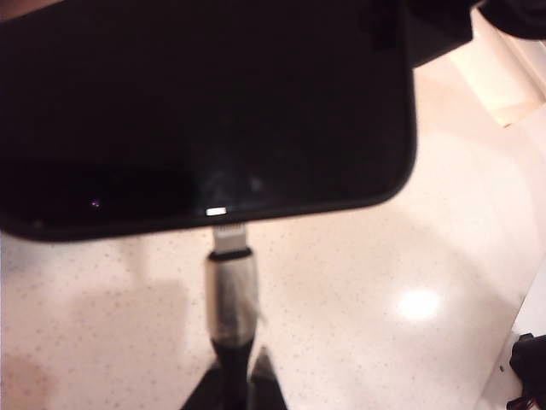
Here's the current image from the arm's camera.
> Point (182, 55) or point (480, 104), farther from camera?
point (480, 104)
> Point (382, 80) or point (67, 31), farther from camera?
point (382, 80)
> Point (423, 114) or the phone at (206, 112), farther from camera?
point (423, 114)
> Point (393, 272) or point (213, 66), farther from camera?
point (393, 272)
> How far is point (67, 31) away from the phone at (206, 112) (cm)? Number only.
2.2
> Q: distance between point (182, 55) and point (382, 80) (cm)? Number only.
4.0
> How far from point (393, 272) is point (480, 104) (cm)? Number only.
37.0
